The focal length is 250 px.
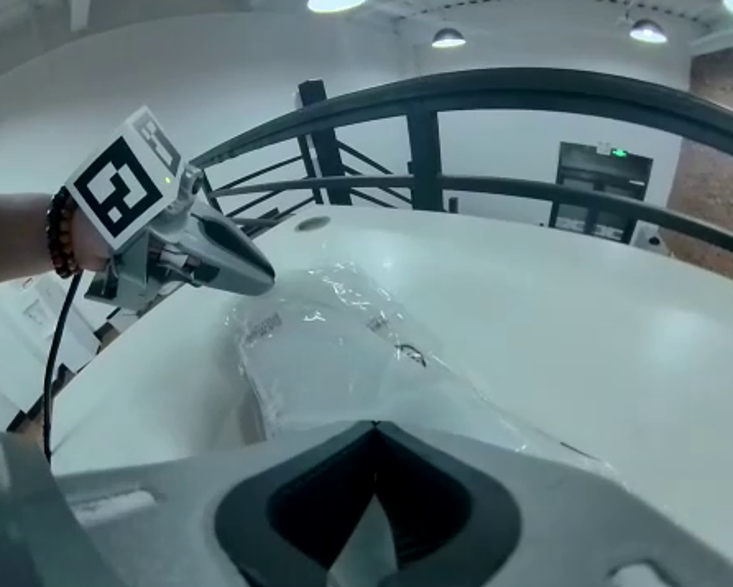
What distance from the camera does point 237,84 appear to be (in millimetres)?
2197

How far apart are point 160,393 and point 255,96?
3.510m

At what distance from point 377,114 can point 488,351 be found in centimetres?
59.2

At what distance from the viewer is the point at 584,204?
0.387 m

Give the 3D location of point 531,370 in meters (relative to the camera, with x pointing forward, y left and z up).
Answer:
(0.150, -0.116, -0.054)

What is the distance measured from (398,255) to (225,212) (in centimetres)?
296.9

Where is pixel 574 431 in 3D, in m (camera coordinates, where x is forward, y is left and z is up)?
(0.110, -0.125, -0.083)

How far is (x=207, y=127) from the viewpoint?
7.119ft

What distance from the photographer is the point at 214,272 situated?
0.204 m

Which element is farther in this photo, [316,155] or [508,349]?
[316,155]

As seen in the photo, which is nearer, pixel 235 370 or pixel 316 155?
pixel 235 370

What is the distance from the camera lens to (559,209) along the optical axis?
14.982 feet

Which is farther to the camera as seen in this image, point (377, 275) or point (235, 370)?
point (377, 275)

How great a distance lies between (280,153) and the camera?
290.9 centimetres

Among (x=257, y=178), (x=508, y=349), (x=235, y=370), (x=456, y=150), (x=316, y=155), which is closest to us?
(x=508, y=349)

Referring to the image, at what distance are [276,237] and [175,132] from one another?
2806mm

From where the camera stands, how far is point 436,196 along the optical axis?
0.593 m

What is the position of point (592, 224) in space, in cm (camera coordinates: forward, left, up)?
(421.2, -496.5, 156.5)

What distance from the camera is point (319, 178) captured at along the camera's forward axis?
30.67 inches

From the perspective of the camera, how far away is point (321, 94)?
1.745m

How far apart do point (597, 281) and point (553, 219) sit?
6.189m

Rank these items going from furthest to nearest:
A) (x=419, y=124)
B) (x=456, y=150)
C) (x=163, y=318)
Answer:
(x=456, y=150) → (x=419, y=124) → (x=163, y=318)

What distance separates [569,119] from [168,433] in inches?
241.02
